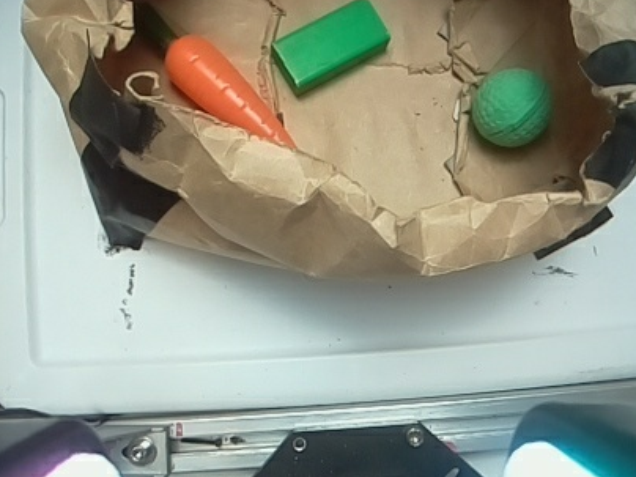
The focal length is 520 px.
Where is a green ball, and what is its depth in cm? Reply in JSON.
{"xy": [512, 109], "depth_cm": 26.5}
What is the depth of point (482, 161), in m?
0.29
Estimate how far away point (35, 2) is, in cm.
20.8
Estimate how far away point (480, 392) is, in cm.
28.9
